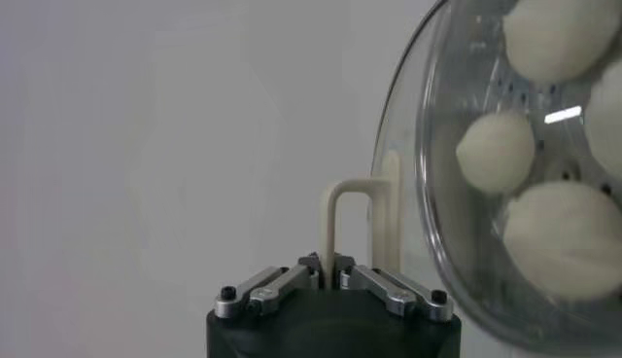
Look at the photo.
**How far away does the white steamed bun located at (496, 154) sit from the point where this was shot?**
Close to 26.5 centimetres.

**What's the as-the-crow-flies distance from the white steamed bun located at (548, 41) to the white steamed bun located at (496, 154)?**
roughly 8.8 centimetres

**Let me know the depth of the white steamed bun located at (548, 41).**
It's about 21.7 centimetres away.

